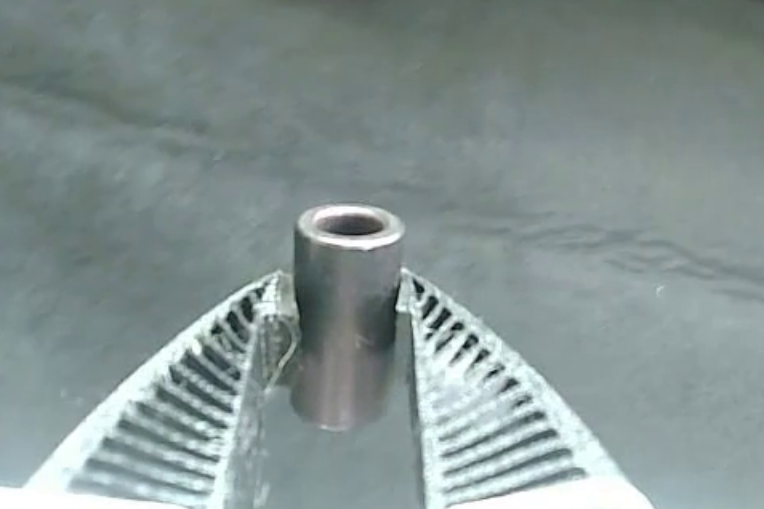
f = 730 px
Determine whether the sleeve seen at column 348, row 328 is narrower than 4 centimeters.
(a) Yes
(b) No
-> a
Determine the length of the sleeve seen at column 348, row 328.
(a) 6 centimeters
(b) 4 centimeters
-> b
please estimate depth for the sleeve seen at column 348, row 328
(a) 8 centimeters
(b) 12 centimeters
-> b
